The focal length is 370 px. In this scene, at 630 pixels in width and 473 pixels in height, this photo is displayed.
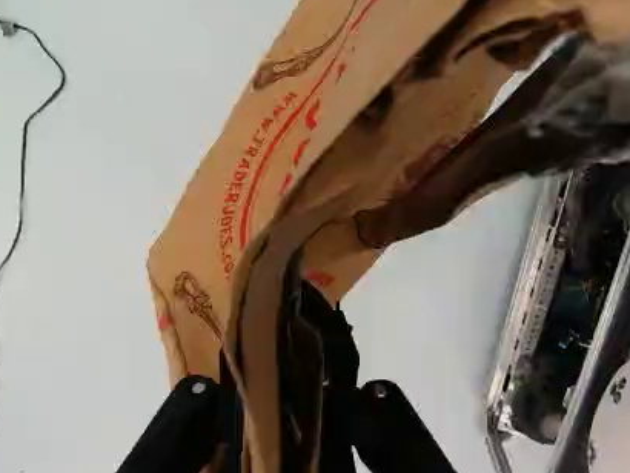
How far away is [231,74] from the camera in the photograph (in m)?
0.73

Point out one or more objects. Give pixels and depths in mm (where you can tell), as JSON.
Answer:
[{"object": "brown paper grocery bag", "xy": [242, 178]}, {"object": "floor", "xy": [96, 309], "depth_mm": 925}]

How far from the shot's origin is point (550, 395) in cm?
61.2

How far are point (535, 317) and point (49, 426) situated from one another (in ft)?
4.32

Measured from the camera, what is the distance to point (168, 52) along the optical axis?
748mm

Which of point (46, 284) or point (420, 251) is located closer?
point (420, 251)

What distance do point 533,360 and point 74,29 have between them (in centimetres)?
114.0

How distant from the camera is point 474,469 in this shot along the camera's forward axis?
0.81 m

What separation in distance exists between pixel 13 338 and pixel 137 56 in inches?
35.11

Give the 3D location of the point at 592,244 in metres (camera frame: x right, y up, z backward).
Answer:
(0.399, -0.011, -0.561)

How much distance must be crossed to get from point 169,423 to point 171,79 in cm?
80.4

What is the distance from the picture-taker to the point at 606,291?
1.862ft

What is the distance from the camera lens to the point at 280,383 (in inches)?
4.73

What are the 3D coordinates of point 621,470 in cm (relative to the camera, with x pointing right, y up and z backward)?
(26.1, -20.0, -32.8)

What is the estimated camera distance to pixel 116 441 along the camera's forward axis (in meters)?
1.01

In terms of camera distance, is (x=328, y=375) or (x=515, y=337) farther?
(x=515, y=337)

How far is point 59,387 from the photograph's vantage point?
1.01 m

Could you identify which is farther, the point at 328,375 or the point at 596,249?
the point at 596,249
